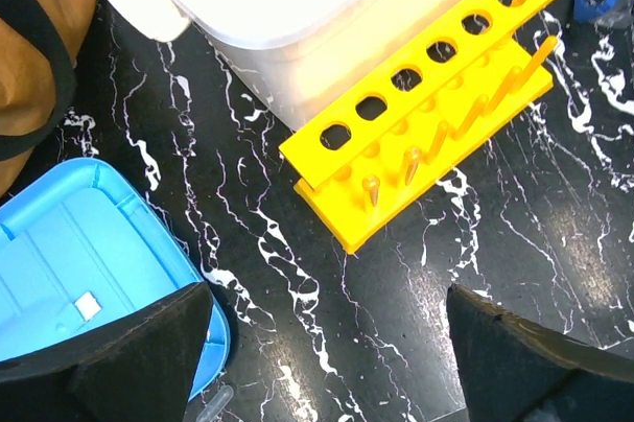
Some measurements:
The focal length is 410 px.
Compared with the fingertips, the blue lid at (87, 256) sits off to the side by 22 cm to the left.
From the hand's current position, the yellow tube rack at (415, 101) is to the right.
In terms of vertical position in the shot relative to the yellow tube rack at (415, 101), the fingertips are further down.
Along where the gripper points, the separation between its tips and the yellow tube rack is 17 cm.
